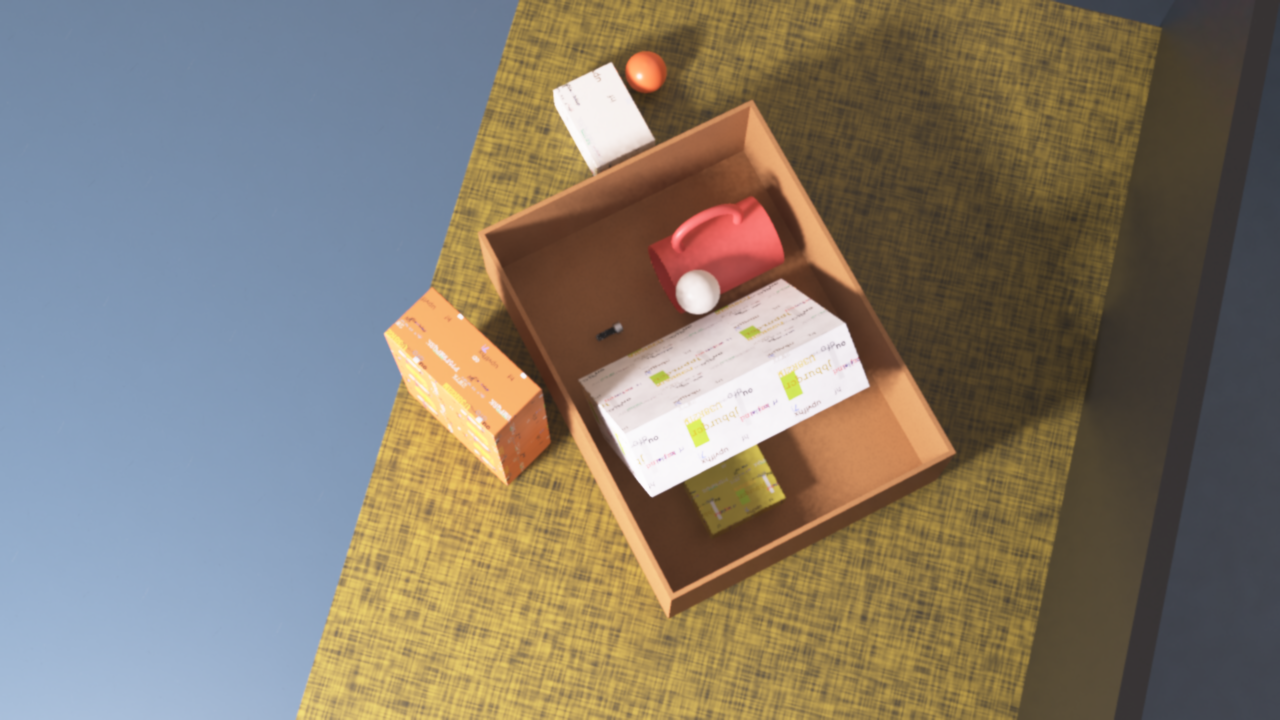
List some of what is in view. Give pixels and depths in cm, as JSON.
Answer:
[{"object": "box", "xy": [734, 491], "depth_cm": 188.0}]

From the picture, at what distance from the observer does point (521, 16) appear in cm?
204.9

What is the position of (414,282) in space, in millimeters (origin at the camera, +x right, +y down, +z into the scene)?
(-326, -112, 2791)

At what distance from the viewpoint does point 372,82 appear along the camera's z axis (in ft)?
9.434

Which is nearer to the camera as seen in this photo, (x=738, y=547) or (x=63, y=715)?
(x=738, y=547)

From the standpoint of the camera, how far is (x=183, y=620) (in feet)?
8.717

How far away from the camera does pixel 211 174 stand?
283.4 cm

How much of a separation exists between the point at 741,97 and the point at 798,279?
209 mm

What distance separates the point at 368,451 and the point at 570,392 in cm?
85.4

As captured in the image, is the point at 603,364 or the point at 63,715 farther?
the point at 63,715

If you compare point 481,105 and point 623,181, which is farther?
point 481,105

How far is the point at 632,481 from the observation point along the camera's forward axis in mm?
1911

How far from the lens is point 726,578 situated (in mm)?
1813

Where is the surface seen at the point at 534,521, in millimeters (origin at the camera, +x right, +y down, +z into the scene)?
(-104, 159, 1902)

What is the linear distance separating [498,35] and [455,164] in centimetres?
21.5

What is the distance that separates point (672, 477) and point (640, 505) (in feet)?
0.481

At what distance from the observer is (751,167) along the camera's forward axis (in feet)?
6.566

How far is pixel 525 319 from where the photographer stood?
1833 millimetres
